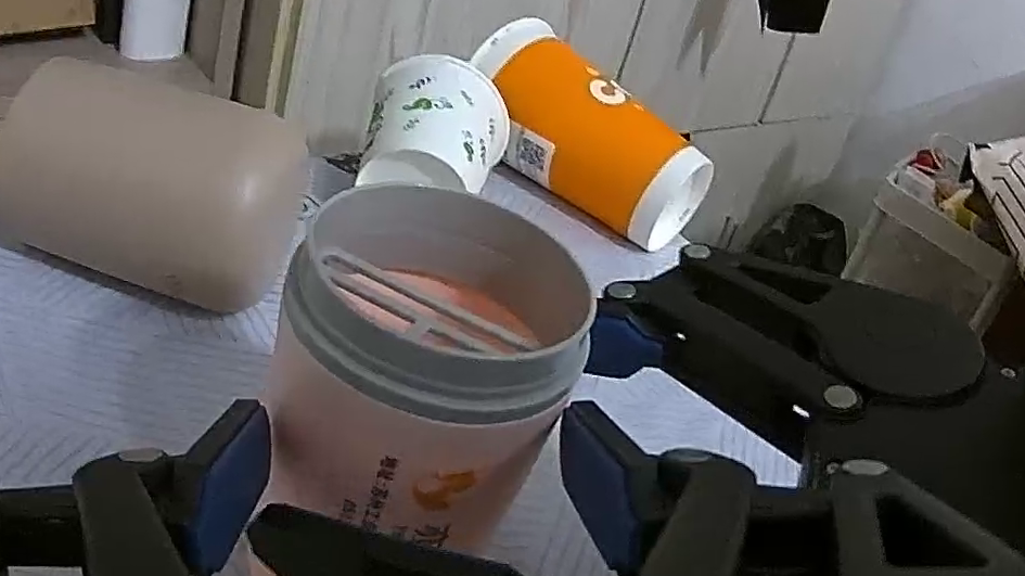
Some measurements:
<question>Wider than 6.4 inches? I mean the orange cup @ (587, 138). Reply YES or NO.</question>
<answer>NO</answer>
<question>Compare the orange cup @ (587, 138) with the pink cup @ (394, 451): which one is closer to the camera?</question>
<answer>pink cup</answer>
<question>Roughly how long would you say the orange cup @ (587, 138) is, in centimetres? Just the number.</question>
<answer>15.4</answer>
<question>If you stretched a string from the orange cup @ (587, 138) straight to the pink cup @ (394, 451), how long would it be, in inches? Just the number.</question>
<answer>12.2</answer>
